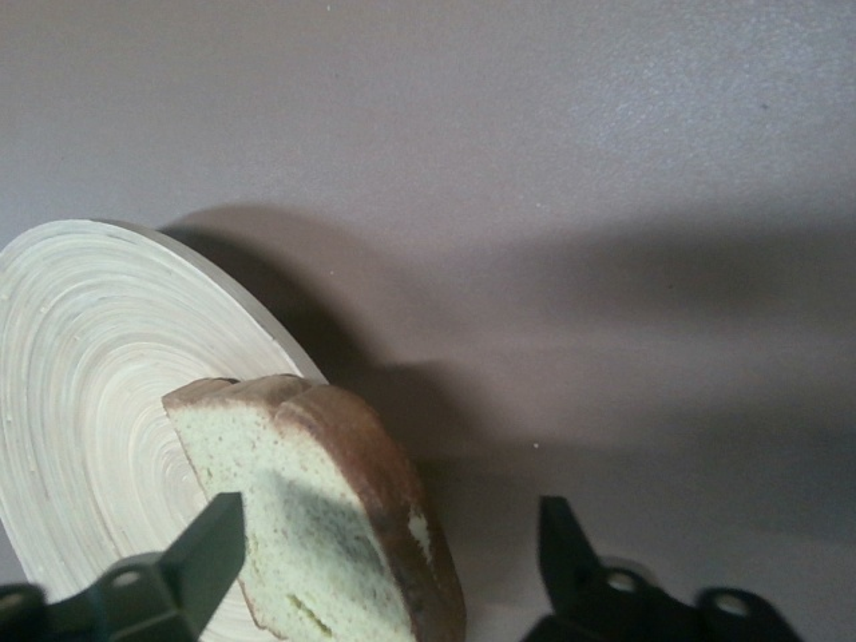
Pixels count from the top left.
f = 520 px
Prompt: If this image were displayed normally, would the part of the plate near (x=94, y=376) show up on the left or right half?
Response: left

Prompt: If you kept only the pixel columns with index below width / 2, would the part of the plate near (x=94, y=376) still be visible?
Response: yes

